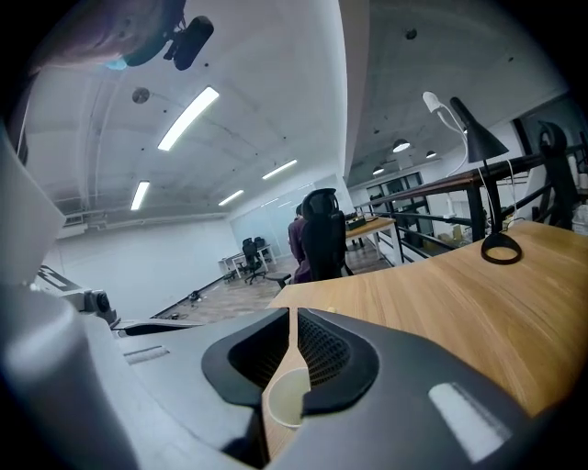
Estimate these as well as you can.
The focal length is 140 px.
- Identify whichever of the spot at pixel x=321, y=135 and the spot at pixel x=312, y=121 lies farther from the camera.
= spot at pixel x=321, y=135
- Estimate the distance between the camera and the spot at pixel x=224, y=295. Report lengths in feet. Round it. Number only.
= 10
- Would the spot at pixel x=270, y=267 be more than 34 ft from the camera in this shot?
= no
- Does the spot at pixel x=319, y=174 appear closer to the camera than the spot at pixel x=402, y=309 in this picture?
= no
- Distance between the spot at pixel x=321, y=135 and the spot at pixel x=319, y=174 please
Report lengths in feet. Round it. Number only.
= 4
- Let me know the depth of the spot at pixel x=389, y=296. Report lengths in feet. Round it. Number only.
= 1
